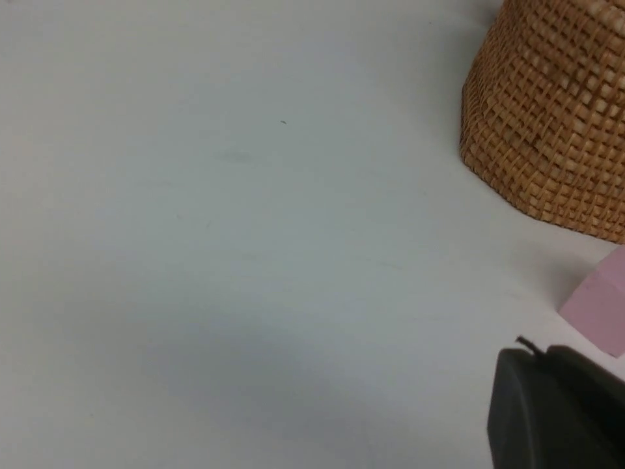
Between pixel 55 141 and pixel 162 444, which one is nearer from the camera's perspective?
pixel 162 444

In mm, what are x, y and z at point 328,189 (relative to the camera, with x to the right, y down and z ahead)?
(9, -25, 333)

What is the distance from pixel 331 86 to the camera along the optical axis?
416 millimetres

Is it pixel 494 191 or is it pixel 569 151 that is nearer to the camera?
pixel 569 151

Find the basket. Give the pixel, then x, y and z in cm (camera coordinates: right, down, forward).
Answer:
(597, 131), at (15.1, -5.5, 31.7)

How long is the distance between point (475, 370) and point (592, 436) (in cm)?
18.5

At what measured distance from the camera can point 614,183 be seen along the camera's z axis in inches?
13.15

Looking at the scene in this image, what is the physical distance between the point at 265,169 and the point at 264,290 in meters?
0.09

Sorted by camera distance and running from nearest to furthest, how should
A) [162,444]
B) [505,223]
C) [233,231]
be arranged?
1. [162,444]
2. [233,231]
3. [505,223]

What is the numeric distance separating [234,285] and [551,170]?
19.5cm

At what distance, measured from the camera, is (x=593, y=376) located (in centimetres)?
10.3

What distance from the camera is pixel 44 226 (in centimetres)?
26.6

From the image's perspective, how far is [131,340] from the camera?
0.23 metres

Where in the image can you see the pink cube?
(618, 303)

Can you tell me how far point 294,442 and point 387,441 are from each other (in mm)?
37

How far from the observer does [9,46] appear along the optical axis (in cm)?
35.8

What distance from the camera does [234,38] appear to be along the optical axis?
432mm

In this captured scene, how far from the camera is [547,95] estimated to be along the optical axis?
329 millimetres

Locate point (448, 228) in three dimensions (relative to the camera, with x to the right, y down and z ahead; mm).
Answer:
(77, -3, 335)
